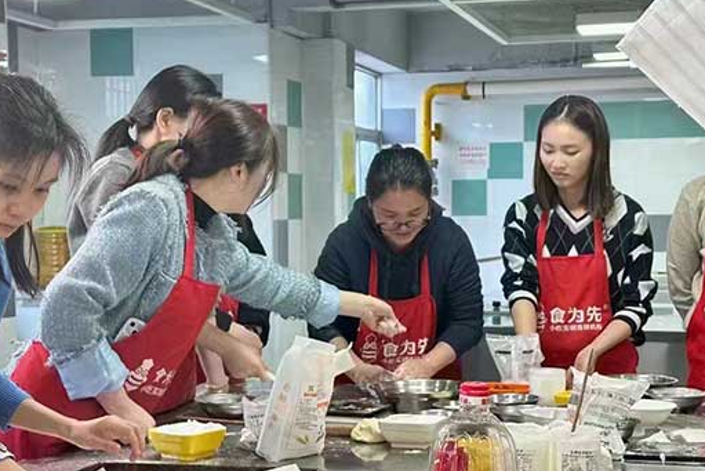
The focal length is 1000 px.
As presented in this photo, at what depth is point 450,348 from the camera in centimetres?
272

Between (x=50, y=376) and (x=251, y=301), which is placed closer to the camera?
(x=50, y=376)

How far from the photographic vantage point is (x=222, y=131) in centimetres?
209

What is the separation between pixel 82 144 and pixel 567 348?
1571 mm

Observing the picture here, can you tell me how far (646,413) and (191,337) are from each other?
94 centimetres

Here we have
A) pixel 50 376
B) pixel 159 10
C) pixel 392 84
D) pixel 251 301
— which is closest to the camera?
pixel 50 376

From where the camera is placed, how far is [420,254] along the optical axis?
2.85 metres

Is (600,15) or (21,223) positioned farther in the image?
(600,15)

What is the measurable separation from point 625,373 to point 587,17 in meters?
1.22

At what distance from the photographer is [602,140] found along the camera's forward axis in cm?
267

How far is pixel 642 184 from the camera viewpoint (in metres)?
5.75

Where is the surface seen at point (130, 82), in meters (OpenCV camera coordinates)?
(-1.04, -0.72, 4.66)

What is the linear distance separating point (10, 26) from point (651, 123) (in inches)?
138

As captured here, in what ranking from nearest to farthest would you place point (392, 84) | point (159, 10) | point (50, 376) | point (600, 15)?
point (50, 376), point (600, 15), point (159, 10), point (392, 84)

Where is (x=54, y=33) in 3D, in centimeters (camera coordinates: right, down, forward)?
(-139, -94, 463)

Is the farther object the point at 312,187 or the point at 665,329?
the point at 312,187

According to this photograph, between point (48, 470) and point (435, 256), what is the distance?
55.7 inches

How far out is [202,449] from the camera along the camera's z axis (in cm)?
180

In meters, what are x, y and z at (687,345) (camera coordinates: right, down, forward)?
(0.91, 0.30, 2.74)

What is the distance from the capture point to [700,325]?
2658 millimetres

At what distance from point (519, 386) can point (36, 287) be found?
42.5 inches

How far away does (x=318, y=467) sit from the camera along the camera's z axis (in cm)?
174

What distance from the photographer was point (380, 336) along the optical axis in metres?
2.75
